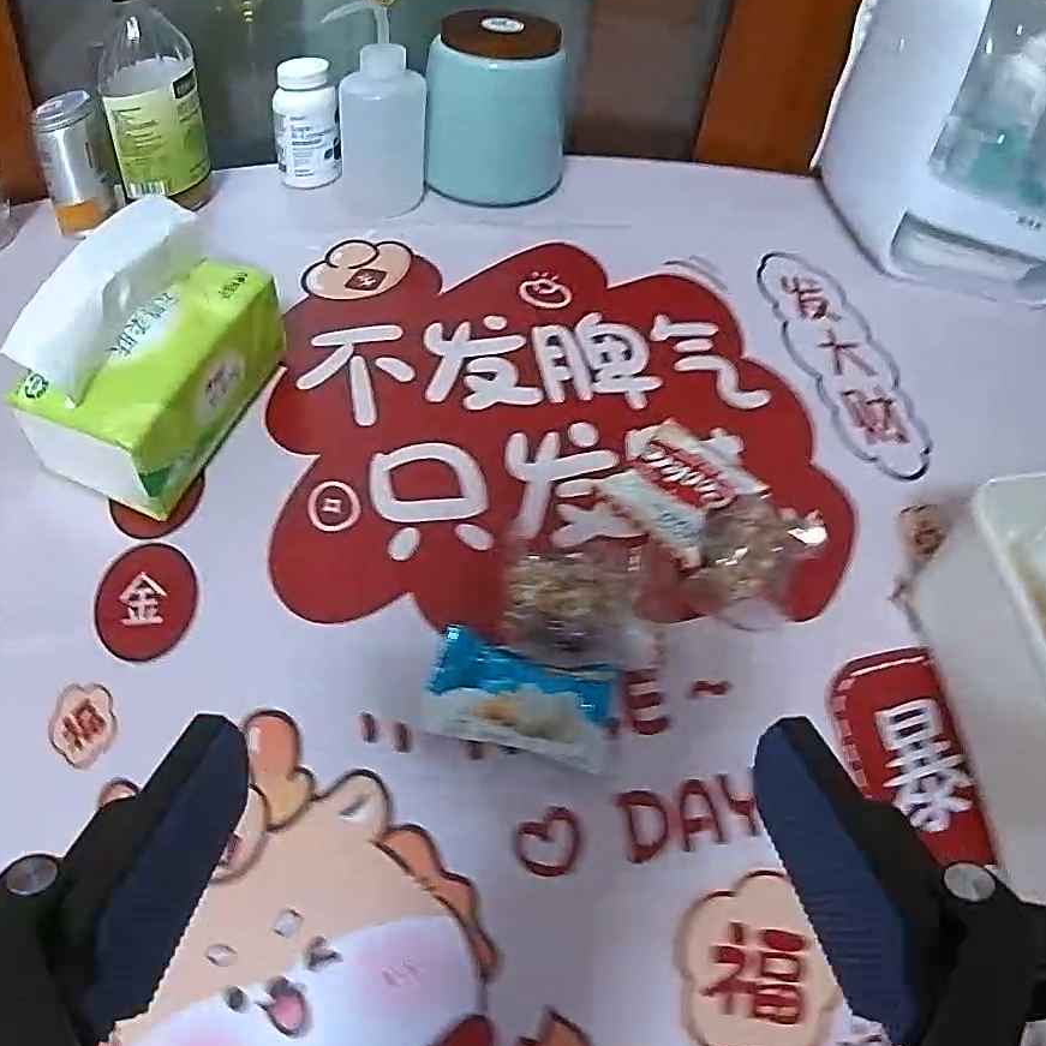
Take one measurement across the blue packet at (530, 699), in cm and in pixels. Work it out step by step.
Physical size ~ 8.2 cm
Opposite edges: (429, 675), (615, 720)
Size in pixels = sqrt((615 - 429)**2 + (720 - 675)**2) = 191 px
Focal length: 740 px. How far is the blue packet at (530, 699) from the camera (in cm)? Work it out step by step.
Depth = focal length * physical size / size in pixels = 740 * 8.2 / 191 = 31.8 cm
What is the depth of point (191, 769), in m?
0.095
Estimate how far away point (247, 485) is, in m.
0.369
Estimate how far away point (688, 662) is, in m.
0.335
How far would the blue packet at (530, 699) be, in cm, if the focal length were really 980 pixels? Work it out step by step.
Depth = focal length * physical size / size in pixels = 980 * 8.2 / 191 = 42.1 cm
